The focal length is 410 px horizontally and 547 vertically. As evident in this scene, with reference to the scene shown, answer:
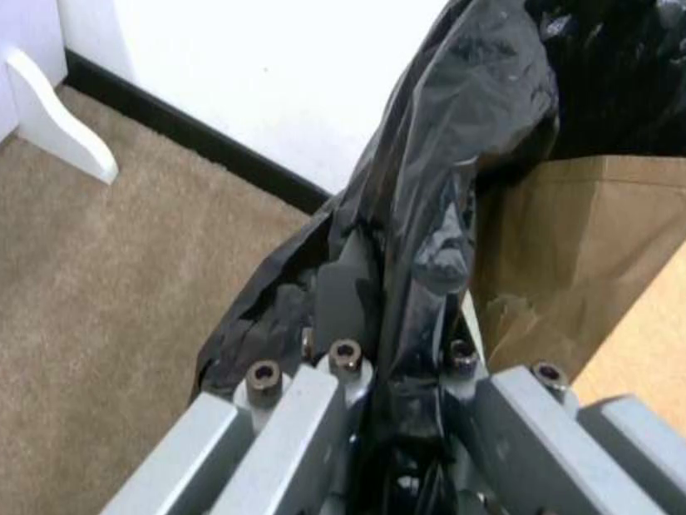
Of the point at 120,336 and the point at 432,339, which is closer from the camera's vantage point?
the point at 432,339

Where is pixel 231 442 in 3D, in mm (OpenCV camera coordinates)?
(-21, 27, 79)

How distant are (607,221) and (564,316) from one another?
1.06 inches

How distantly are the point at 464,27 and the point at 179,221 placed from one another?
59.4 centimetres

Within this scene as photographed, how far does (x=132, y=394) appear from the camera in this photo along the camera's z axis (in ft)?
1.648

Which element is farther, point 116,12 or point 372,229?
point 116,12

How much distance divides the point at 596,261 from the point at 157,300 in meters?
0.554

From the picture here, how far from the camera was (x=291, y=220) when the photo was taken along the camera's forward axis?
0.710 meters

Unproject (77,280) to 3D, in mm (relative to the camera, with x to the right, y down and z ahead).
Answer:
(-352, 23, 537)

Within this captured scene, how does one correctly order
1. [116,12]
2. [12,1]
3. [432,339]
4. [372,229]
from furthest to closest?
[116,12] → [12,1] → [372,229] → [432,339]

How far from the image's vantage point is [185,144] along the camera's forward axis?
68.9 centimetres

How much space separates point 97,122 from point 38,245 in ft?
0.620

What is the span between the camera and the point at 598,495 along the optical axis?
59 mm

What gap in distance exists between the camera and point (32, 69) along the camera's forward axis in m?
0.541

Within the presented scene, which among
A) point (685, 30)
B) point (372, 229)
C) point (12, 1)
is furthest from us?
point (12, 1)

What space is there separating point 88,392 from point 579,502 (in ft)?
1.813

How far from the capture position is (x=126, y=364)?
515 millimetres

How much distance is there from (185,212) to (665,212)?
628mm

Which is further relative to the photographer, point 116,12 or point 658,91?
point 116,12

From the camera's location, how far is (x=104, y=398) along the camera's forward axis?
0.490 m

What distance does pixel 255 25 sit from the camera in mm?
546

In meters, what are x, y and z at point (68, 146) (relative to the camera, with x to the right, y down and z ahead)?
(-0.396, -0.121, 0.583)

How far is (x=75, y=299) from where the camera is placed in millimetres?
525
